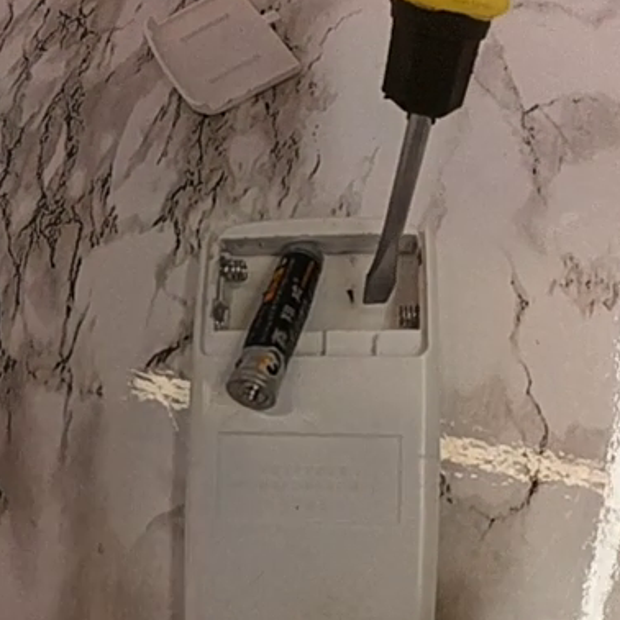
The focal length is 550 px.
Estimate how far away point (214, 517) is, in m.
0.111
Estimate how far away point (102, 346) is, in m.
0.139
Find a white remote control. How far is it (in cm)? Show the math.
Pixel: (312, 492)
Endpoints: (188, 487), (437, 493)
Apparent size = √((437 - 188)² + (493 - 487)²) = 249 px
True size ≈ 5.2 cm
Distance from the camera = focal length · true size / apparent size = 550 · 5.2 / 249 = 11.5 cm
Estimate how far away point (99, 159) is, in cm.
14.9
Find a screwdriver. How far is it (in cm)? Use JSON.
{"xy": [443, 12], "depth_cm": 6.2}
